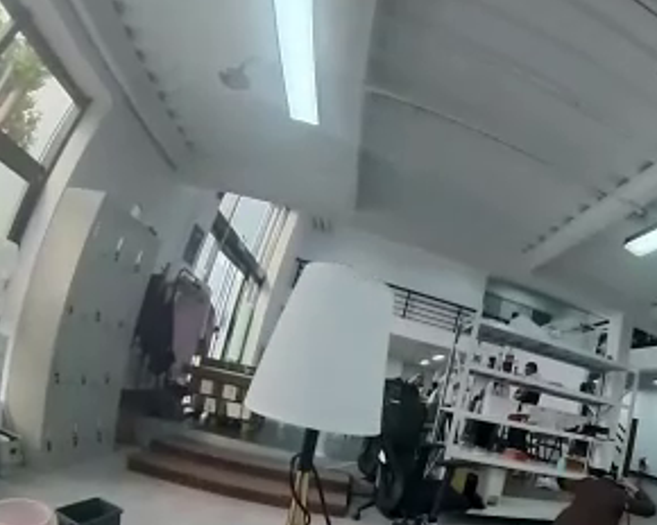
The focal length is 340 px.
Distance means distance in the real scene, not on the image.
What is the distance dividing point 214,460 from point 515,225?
136.78 inches

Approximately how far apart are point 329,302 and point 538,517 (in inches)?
124.76

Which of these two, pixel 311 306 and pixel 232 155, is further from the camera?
pixel 232 155

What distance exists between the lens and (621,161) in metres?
1.823

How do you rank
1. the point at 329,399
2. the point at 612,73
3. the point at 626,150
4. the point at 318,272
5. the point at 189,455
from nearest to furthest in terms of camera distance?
the point at 329,399 < the point at 318,272 < the point at 612,73 < the point at 626,150 < the point at 189,455

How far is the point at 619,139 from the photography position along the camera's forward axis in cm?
170.6

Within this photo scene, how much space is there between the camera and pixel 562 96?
1726mm

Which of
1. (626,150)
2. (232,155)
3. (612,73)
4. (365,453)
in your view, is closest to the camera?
(612,73)

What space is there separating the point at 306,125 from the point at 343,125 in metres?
0.336

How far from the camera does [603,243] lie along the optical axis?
260.6 centimetres

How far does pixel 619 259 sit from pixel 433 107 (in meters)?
2.358

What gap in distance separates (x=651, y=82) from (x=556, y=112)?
1.974ft

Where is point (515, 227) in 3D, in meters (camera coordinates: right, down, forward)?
(1.752, -0.439, 3.108)

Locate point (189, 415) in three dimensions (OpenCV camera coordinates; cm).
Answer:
(-167.9, 158.0, 384.8)

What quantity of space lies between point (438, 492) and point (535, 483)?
2.574 metres

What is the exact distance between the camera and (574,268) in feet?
10.512

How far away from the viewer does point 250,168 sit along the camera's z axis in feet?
12.676

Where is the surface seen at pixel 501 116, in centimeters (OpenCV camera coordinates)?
(102.3, -102.9, 211.0)

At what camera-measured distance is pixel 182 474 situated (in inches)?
99.00

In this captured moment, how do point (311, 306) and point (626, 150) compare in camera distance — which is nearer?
point (311, 306)

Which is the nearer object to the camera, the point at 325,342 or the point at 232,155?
the point at 325,342

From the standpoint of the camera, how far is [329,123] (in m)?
2.912

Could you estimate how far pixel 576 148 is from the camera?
197.3 cm
